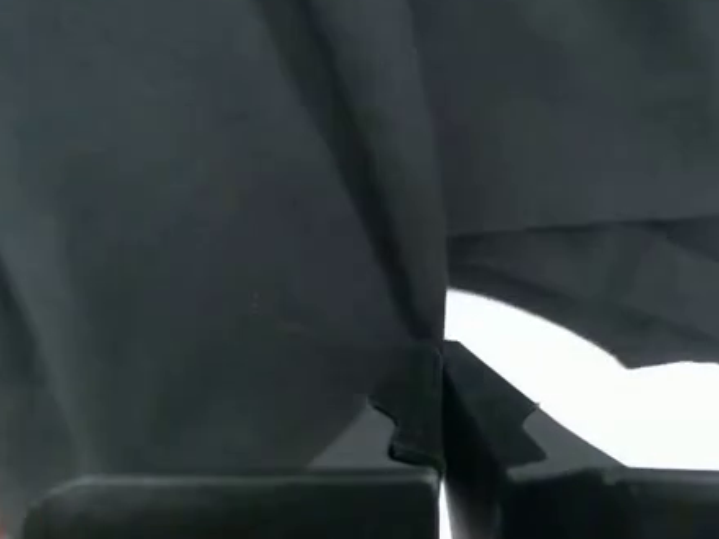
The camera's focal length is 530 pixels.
Query: From the camera, how far is pixel (474, 267)? Answer in centimetres.
Result: Approximately 14.2 centimetres.
Query: From the camera, how far is pixel (353, 440)? Answer in centimetres.
Result: Approximately 6.4 centimetres.
Query: From the camera, how far is pixel (592, 276)? Answer in centimetres.
Result: Approximately 13.9 centimetres.
Query: From the camera, how far is pixel (17, 278)? Answer in centimetres.
Result: Approximately 14.5 centimetres.
Query: From the camera, how far is pixel (250, 301)? Answer in centimetres.
Result: Approximately 14.0 centimetres.
Query: From the camera, how far is pixel (440, 7)? Answer in centimetres.
Result: Approximately 11.8 centimetres.
Query: Could you tell me how far apart pixel (353, 440) and pixel (440, 7) really are? Answer in centimetres.
Result: Approximately 9.8 centimetres.
